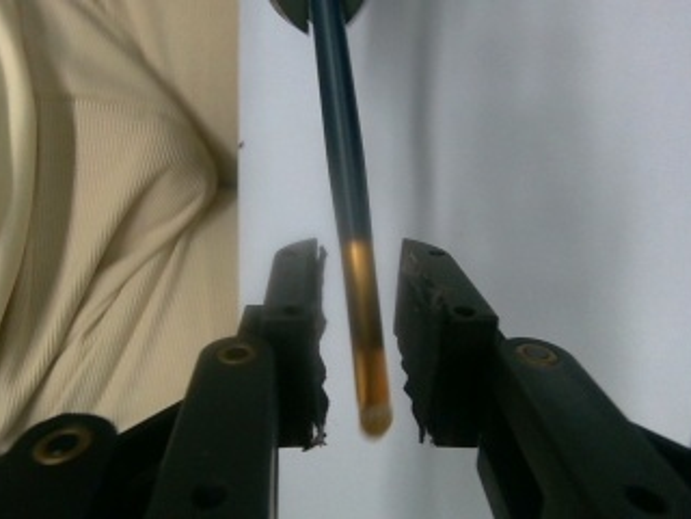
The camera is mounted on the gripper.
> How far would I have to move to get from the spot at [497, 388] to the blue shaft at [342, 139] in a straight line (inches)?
~2.0 inches
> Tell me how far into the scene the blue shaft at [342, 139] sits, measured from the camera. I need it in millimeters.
~88 millimeters
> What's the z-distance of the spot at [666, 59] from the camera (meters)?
~0.215 meters
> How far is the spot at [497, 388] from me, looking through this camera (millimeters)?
~70 millimeters
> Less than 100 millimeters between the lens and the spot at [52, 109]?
no
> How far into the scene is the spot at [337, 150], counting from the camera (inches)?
~3.5 inches
